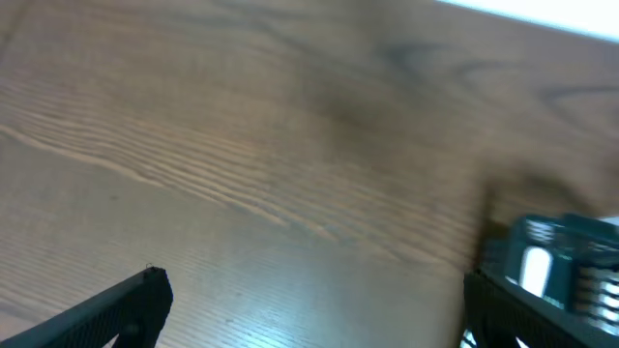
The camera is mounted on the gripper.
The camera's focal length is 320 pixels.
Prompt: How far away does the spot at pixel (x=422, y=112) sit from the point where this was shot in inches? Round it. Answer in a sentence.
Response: The camera sees the spot at pixel (x=422, y=112) at a depth of 16 inches.

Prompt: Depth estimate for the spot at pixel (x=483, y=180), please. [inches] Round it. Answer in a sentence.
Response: Along the camera's viewing axis, the spot at pixel (x=483, y=180) is 15 inches out.

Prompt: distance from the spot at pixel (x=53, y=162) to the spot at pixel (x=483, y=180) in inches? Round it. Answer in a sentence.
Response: distance from the spot at pixel (x=53, y=162) to the spot at pixel (x=483, y=180) is roughly 21 inches

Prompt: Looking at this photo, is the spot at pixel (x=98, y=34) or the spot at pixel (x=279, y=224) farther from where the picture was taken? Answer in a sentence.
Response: Comparing how far the spot at pixel (x=98, y=34) and the spot at pixel (x=279, y=224) are from the camera, the farther is the spot at pixel (x=98, y=34).

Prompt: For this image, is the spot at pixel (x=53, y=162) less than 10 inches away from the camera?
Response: nope

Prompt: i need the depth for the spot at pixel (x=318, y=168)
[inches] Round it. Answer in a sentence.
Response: The spot at pixel (x=318, y=168) has a depth from the camera of 15 inches.

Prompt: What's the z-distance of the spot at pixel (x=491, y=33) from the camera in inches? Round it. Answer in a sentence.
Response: The range from the camera to the spot at pixel (x=491, y=33) is 16 inches.

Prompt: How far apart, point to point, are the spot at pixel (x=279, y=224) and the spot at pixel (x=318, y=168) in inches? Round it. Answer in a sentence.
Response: A string stretched from the spot at pixel (x=279, y=224) to the spot at pixel (x=318, y=168) would measure 3 inches.

